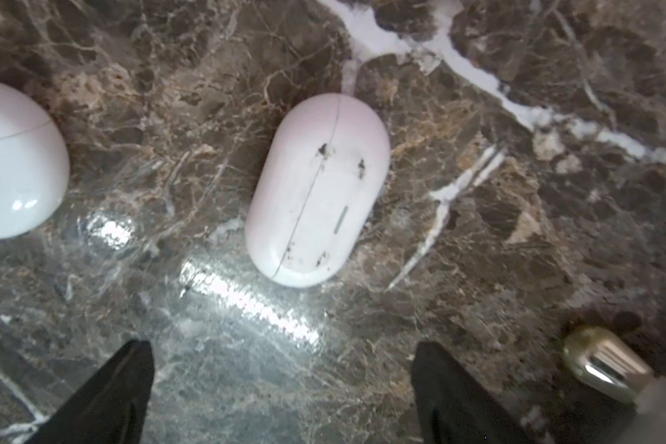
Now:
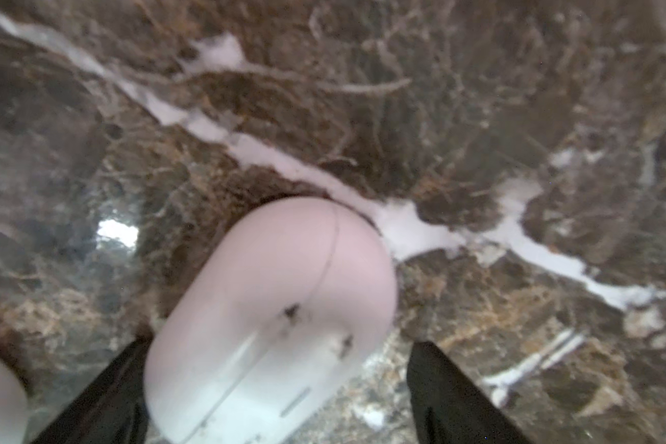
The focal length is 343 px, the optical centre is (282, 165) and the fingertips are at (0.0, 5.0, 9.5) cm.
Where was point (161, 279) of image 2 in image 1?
[185, 62]
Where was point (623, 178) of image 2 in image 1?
[519, 3]
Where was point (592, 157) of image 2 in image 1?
out of view
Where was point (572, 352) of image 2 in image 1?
[496, 170]
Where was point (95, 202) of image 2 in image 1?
out of view
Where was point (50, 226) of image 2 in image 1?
[110, 2]
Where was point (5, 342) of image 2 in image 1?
[58, 113]
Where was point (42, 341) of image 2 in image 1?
[87, 114]
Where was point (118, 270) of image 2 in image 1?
[154, 49]
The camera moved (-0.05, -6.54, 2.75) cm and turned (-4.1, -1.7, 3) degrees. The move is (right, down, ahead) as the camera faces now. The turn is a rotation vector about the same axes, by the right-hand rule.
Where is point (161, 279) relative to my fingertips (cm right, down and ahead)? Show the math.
In image 1: (185, 62)
Lens distortion: small
With the camera's turn undone = (185, 62) rotated by (4.1, 1.7, -3) degrees = (188, 41)
Parallax in y = 41 - 279 = -238 px
Pixels from centre = 41 - 165 = -124 px
Depth = (focal length · move down - pixels from centre · move ahead) / parallax = (343 · (-6.54) - (-124) · 2.75) / (-238) = (-2243.22 - (-341)) / (-238) = -1902.22 / (-238) = 8.0 cm
Right of the camera ≈ -2.8 cm
Down from the camera ≈ 2.5 cm
Offset = (right, down, depth) - fingertips = (-2.8, 2.5, 8.0) - (0.0, 5.0, 9.5) = (-2.8, -2.5, -1.5) cm
Between the fingers? no
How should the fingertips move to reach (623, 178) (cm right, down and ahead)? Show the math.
In image 1: (519, 3)
Lens distortion: small
With the camera's turn undone = (519, 3) rotated by (4.1, 1.7, -3) degrees = (534, -46)
Parallax in y = -46 - 178 = -224 px
Pixels from centre = -46 - 165 = -211 px
Depth = (focal length · move down - pixels from centre · move ahead) / parallax = (343 · (-6.54) - (-211) · 2.75) / (-224) = (-2243.22 - (-580.25)) / (-224) = -1662.97 / (-224) = 7.4 cm
Right of the camera = (x - centre x) · depth / focal length = (623 - 282) · 7.4 / 343 = 7.4 cm
Down from the camera = (y - centre y) · depth / focal length = (178 - 165) · 7.4 / 343 = 0.3 cm
Offset = (right, down, depth) - fingertips = (7.4, 0.3, 7.4) - (0.0, 5.0, 9.5) = (7.4, -4.7, -2.1) cm
Between the fingers? no
